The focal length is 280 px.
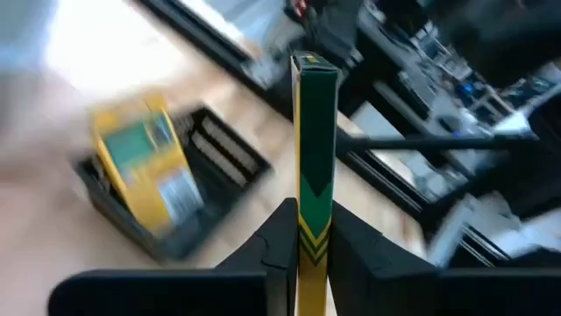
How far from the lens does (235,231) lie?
304 mm

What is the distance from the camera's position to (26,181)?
0.222 metres

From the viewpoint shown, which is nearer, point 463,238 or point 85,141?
point 85,141

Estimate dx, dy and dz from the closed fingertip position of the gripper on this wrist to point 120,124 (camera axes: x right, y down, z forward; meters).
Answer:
(-0.134, -0.047, 0.105)

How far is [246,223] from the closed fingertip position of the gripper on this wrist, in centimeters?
22.2

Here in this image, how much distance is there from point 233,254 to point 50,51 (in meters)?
0.378

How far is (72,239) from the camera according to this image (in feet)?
0.706

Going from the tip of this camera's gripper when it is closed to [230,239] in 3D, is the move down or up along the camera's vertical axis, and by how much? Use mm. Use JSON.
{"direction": "down", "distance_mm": 62}

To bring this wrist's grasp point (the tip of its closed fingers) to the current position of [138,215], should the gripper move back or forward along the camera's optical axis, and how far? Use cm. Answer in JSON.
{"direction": "forward", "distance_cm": 11.4}

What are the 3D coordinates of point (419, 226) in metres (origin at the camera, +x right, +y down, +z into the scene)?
(0.262, 0.127, 0.542)

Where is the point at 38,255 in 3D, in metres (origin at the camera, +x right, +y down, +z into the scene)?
(-0.172, 0.067, 0.198)

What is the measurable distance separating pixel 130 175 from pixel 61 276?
82 millimetres

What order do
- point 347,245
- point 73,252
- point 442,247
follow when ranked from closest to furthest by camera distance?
point 347,245 → point 73,252 → point 442,247

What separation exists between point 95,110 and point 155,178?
5.02 inches

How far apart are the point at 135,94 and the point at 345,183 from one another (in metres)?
0.348

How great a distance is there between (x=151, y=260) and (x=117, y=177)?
7.7 centimetres

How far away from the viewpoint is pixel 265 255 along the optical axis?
64 millimetres

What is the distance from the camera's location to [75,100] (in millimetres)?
291

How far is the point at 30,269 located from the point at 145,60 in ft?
0.966

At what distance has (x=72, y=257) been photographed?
208mm

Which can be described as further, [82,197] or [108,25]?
[108,25]

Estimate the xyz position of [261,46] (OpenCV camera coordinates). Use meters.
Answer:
(-0.046, -0.246, 0.611)

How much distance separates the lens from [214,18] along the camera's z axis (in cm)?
57.9

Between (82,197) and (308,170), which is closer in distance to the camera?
(308,170)

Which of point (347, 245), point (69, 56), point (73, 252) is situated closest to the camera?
point (347, 245)

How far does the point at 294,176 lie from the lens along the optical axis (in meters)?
0.420

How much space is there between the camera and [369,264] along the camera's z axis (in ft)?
0.197
